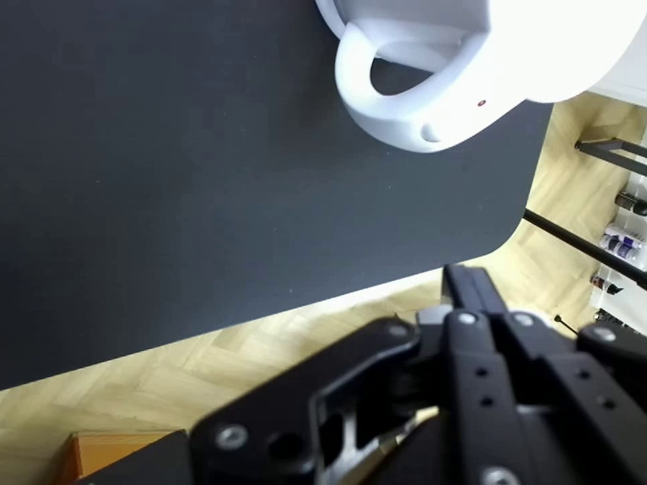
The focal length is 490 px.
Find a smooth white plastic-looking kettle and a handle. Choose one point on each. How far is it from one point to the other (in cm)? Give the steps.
Smooth white plastic-looking kettle: at (508, 51), depth ≈ 23.5 cm
Handle: at (424, 118), depth ≈ 24.7 cm
Gap across the image ≈ 4.8 cm
Depth gap = 24.7 − 23.5 = 1.2 cm
Distance = √(gap across the image² + depth gap²) = √(4.8² + 1.2²) = 4.9 cm
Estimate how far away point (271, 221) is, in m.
0.418
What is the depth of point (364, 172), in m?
0.448
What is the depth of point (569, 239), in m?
1.077
